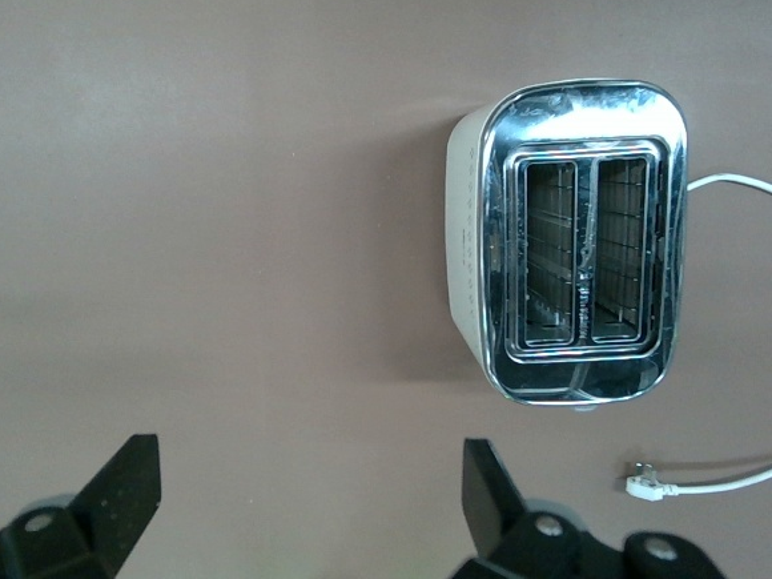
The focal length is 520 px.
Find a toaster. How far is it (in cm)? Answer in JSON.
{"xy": [586, 240], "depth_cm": 39.0}
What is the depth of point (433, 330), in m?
0.58
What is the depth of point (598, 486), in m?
0.61
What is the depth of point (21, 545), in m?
0.10
